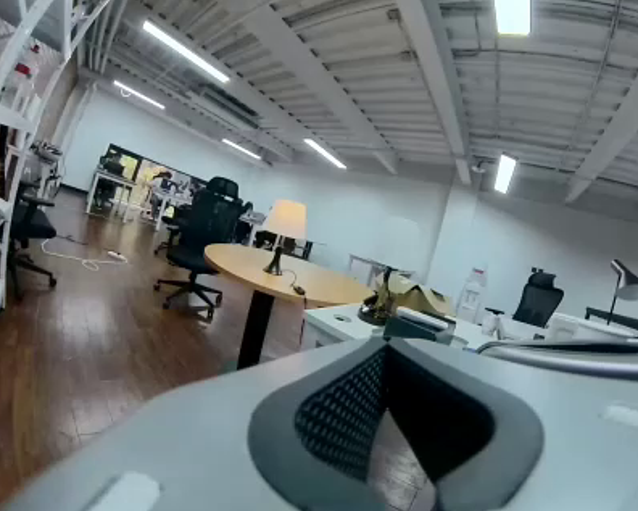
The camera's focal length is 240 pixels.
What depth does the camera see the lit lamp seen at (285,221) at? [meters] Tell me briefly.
Roughly 1.14 meters.

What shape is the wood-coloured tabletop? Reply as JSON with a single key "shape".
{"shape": "rounded"}

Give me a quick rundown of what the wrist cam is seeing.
It's a tilted view of an open office or workshop with a wooden floor, white walls and an exposed ceiling with strip lights. There are desks, black office chairs and a wood-topped table in the room. A grey-rimmed, V-shaped part with a dark mesh inner face fills the bottom of the frame.

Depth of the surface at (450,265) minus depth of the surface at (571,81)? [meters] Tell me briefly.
Roughly 2.97 meters farther from the camera.

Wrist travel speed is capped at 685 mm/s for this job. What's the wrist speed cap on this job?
The wrist speed is capped at 685 mm/s.

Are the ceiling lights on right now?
Yes, the ceiling lights are on.

